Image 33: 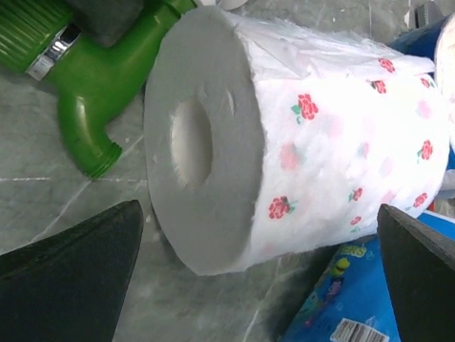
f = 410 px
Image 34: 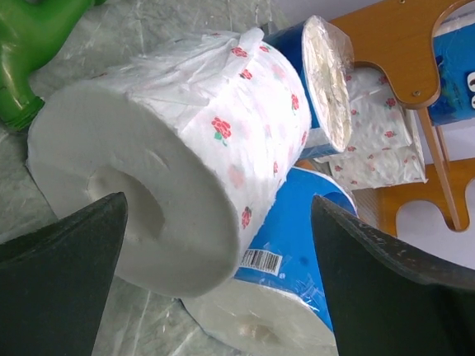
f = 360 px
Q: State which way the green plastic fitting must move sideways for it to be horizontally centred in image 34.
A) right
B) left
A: A) right
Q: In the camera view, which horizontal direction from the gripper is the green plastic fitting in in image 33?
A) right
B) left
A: B) left
